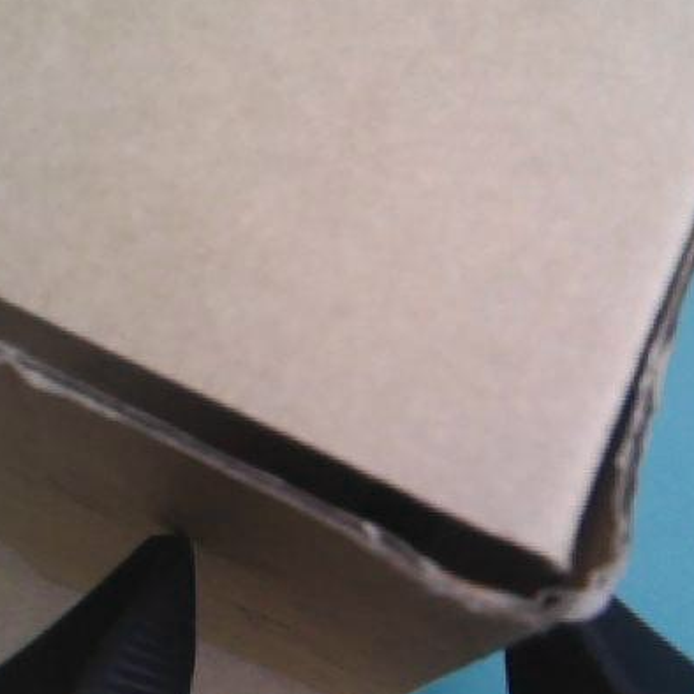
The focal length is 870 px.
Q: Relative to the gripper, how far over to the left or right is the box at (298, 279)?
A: For the fingers to line up with the box at (298, 279), the hand should shift 5 mm left.
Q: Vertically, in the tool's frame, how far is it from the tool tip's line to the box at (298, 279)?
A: Looking through the wrist camera, the vertical separation between the gripper's forward line and the box at (298, 279) is 52 mm up.
